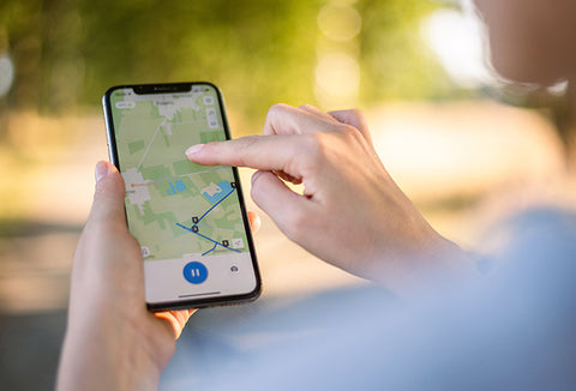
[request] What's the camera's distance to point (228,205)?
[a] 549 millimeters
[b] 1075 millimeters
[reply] [a]
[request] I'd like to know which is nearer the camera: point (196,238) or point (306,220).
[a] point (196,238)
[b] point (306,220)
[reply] [b]
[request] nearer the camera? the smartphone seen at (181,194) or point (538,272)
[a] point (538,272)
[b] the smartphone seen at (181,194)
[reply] [a]
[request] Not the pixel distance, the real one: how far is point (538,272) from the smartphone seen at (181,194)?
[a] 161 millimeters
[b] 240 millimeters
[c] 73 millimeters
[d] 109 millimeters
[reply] [b]
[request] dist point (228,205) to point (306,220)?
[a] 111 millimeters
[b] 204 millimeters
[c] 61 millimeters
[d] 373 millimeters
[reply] [a]
